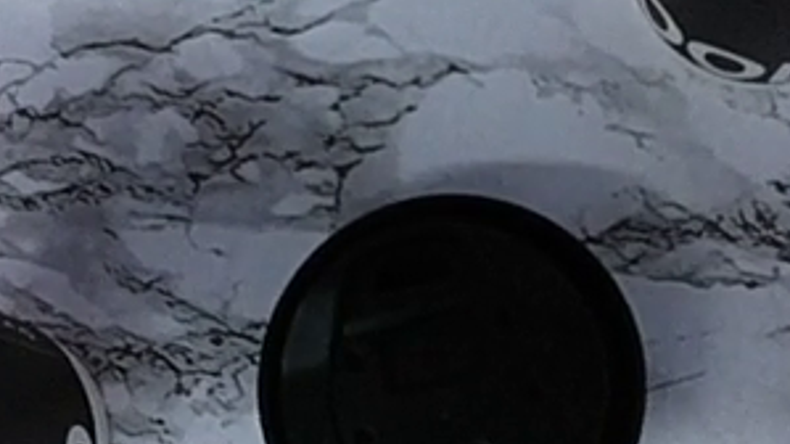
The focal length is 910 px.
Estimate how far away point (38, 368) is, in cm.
19.5
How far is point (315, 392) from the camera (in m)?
0.19
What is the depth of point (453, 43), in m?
0.25
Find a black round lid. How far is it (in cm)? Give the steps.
Pixel: (455, 360)
Endpoints: (260, 387), (643, 387)
Span in pixels = 643 - 260 = 383 px
Physical span ≈ 8.5 cm
Depth = focal length × physical span / span in pixels = 910 × 8.5 / 383 = 20.2 cm
